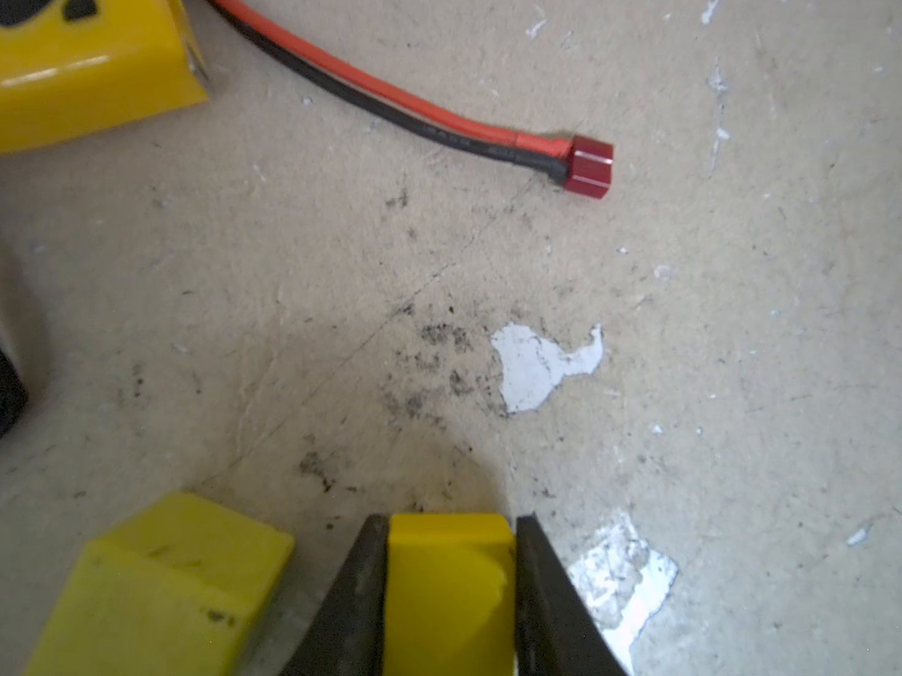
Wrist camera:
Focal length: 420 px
To help someone find the yellow block near (x=450, y=596), should I tell them to look right of the red plug near (x=589, y=166) in the image? no
If a vertical line swept across the image from right to left, which would it hit last: the red plug near (x=589, y=166) or the yellow block near (x=450, y=596)? the yellow block
Which side should I shove the yellow tape measure near (x=8, y=40) from, left or right, so it slides out of the frame across the more distant side edge? left
A card covers exactly one half of the image, right or left. Which half must it be if the yellow tape measure near (x=8, y=40) is hidden? left
